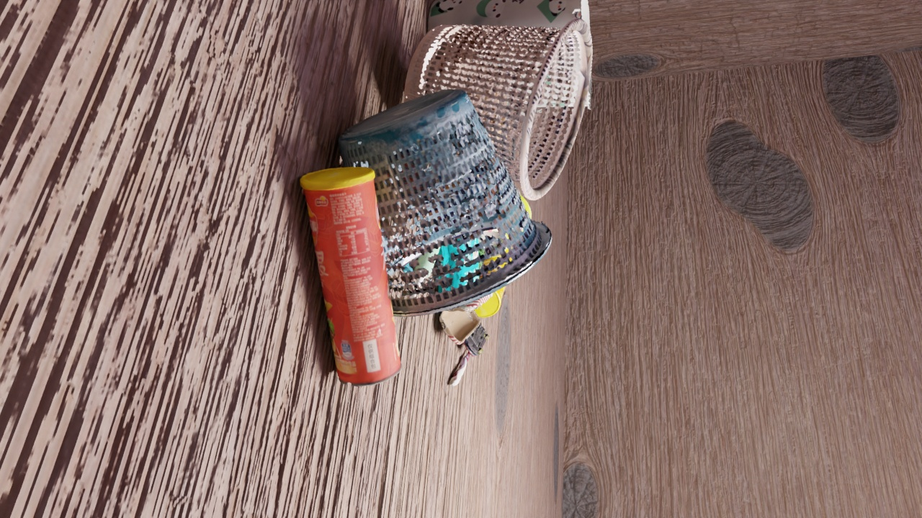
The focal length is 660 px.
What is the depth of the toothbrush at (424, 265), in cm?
98.4
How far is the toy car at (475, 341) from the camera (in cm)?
122.2
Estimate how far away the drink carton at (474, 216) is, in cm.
113.0
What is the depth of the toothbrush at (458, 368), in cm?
119.7
